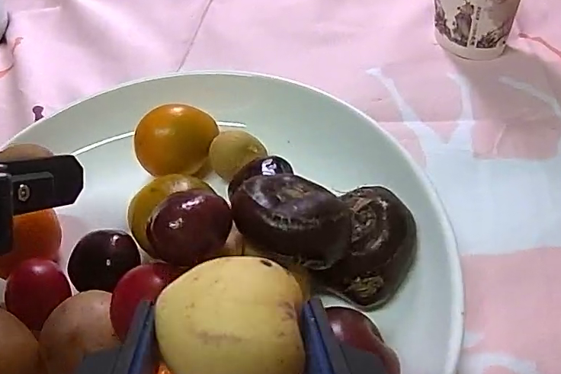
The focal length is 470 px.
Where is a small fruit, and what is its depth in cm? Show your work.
Pixel: (173, 135)
Edge pixels: (134, 141), (214, 138)
Size in pixels = sqrt((214 - 134)**2 + (141 - 138)**2) = 80 px
Actual size ~ 4.0 cm
Distance from the camera = focal length * actual size / size in pixels = 470 * 4.0 / 80 = 23.5 cm
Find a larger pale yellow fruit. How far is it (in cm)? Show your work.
Pixel: (229, 318)
Edge pixels: (156, 333), (299, 332)
Size in pixels = sqrt((299 - 156)**2 + (333 - 332)**2) = 143 px
Actual size ~ 3.6 cm
Distance from the camera = focal length * actual size / size in pixels = 470 * 3.6 / 143 = 11.8 cm
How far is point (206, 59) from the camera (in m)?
0.328
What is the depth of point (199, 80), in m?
0.256
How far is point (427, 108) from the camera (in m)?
0.245
